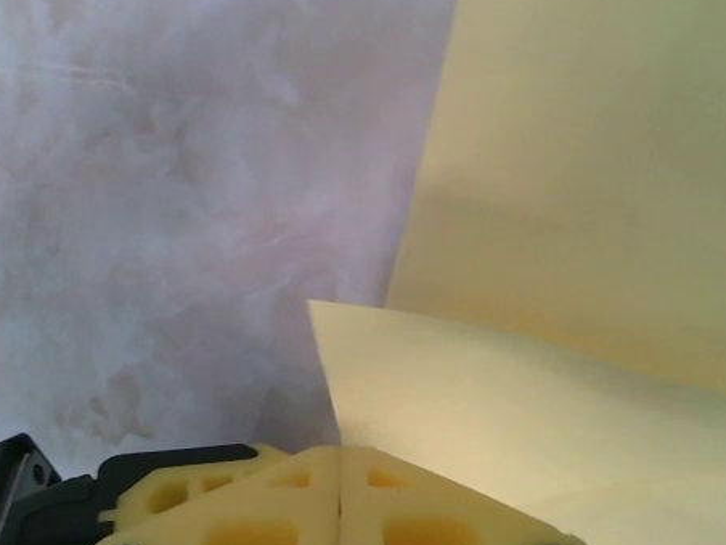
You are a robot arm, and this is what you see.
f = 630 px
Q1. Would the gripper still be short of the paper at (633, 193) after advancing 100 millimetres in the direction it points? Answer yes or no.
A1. no

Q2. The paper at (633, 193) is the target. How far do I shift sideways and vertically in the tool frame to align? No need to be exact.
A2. right by 6 centimetres, up by 3 centimetres

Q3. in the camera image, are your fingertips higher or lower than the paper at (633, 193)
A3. lower

